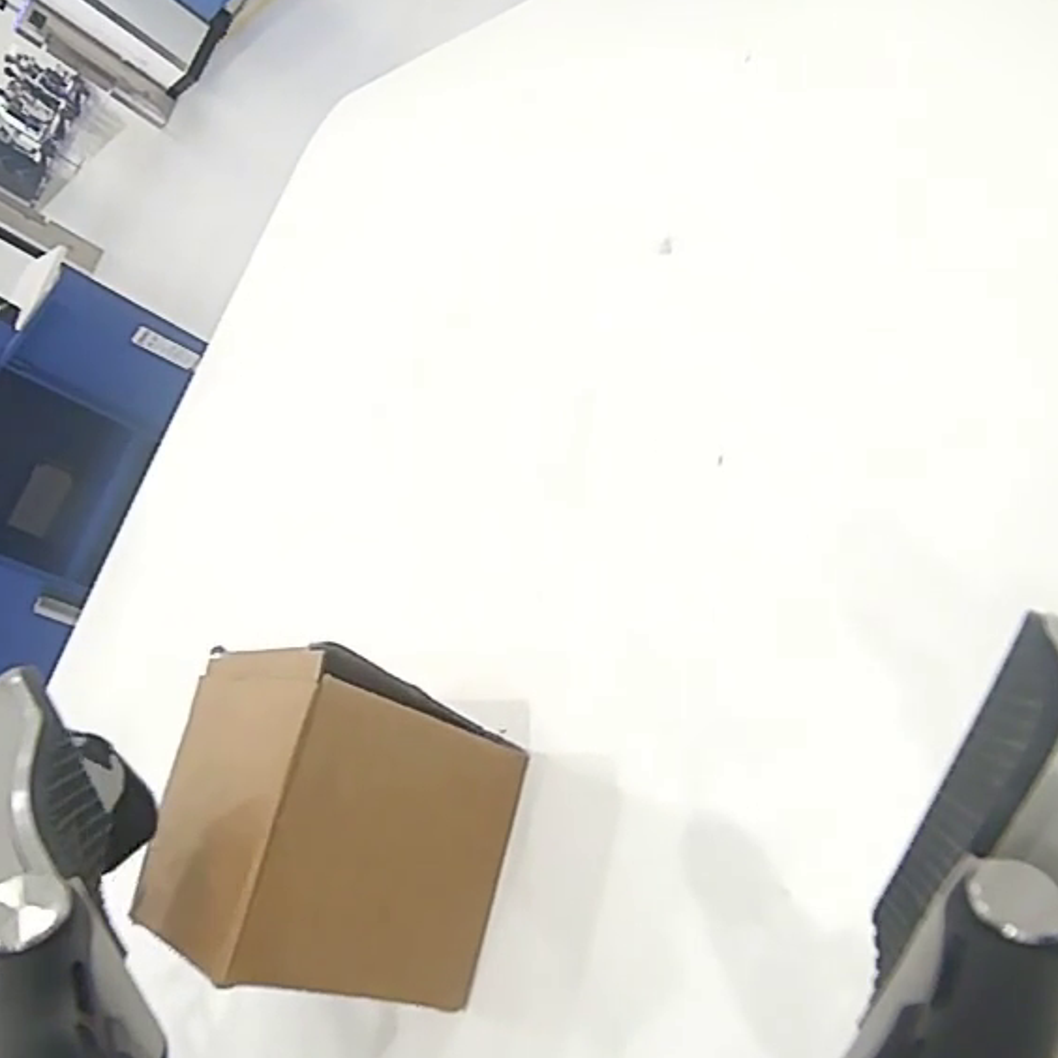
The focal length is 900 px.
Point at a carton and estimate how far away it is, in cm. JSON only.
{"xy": [344, 833], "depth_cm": 24.1}
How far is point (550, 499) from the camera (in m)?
0.325
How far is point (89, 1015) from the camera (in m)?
0.075
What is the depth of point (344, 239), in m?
0.593
